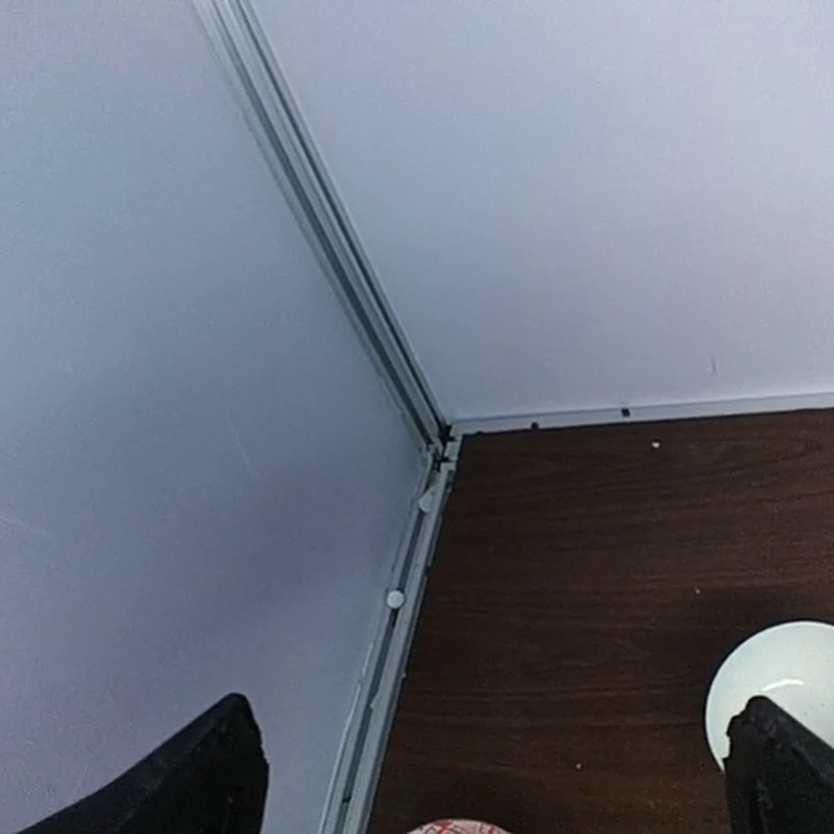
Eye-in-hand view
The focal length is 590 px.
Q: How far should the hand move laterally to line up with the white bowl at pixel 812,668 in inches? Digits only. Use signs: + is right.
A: 8.2
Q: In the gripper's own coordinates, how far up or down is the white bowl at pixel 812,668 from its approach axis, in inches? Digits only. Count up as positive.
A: -7.3
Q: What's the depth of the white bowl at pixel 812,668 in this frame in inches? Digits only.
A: 12.7
